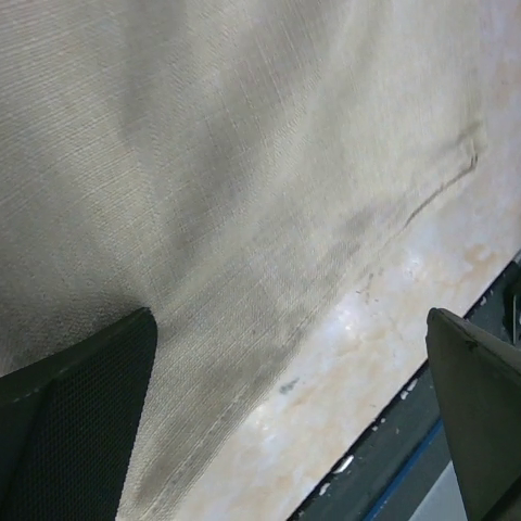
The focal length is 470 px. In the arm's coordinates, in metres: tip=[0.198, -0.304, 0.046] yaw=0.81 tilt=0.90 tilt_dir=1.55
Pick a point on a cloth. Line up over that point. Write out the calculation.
Cloth: at (101, 157)
Where the gripper would land: (226, 291)
Error right in the image: about -0.041 m
Error up in the image: about 0.051 m
Image right, in the arm's axes = (cos(yaw), sin(yaw)) = (cos(0.81), sin(0.81)) = (0.689, 0.724)
Image up, in the arm's axes = (-sin(yaw), cos(yaw)) = (-0.724, 0.689)
Move = error right * image right + error up * image up = -0.041 * (0.689, 0.724) + 0.051 * (-0.724, 0.689) = (-0.065, 0.005) m
Goal = tip + move = (0.198, -0.304) + (-0.065, 0.005) = (0.133, -0.299) m
Distance to move = sqrt((-0.065)^2 + 0.005^2) = 0.065 m
Already lined up (within 0.02 m)? 0.065 >= 0.02, so no
